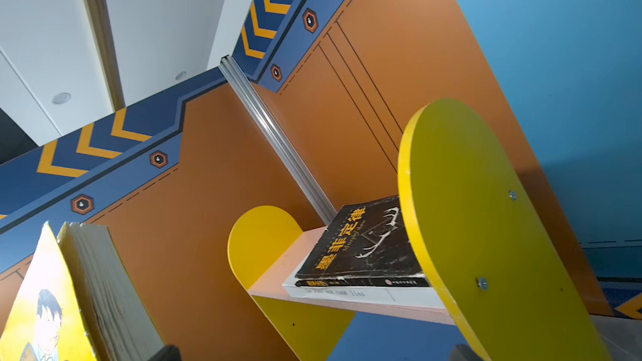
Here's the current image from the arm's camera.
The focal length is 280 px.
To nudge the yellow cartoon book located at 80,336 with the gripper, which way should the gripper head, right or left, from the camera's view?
Left.
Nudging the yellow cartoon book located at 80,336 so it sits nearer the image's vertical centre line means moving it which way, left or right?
Right.
